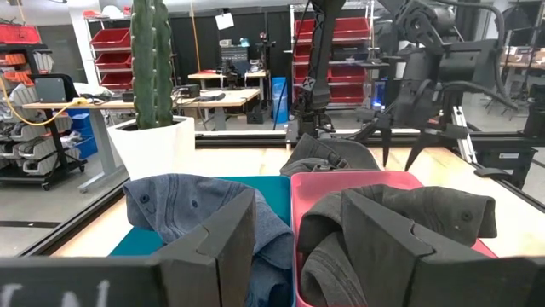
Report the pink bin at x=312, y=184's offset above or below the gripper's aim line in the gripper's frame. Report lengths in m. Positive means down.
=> 0.131
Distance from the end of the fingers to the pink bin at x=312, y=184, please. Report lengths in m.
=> 0.321
